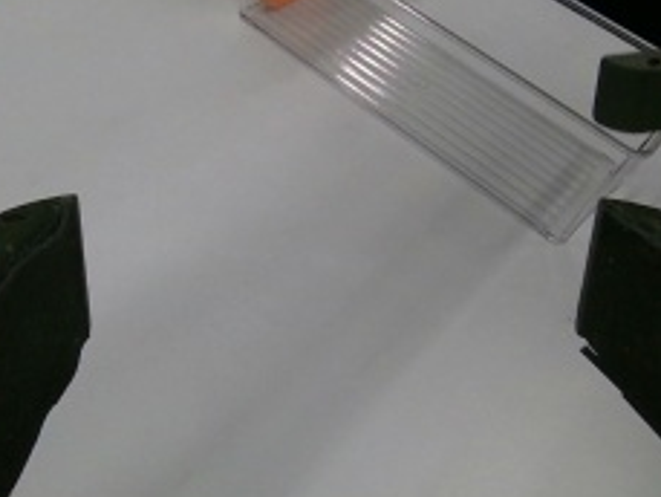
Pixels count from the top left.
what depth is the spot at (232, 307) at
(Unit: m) Close to 0.284 meters.
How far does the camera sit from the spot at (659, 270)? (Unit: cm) That's 8.3 centimeters.
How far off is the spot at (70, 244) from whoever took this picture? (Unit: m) The camera is 0.090 meters from the spot at (70, 244).
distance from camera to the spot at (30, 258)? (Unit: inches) About 3.1 inches from the camera.
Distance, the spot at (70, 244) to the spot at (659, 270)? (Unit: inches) 3.2 inches or so.
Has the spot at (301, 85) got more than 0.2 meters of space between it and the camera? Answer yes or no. Yes
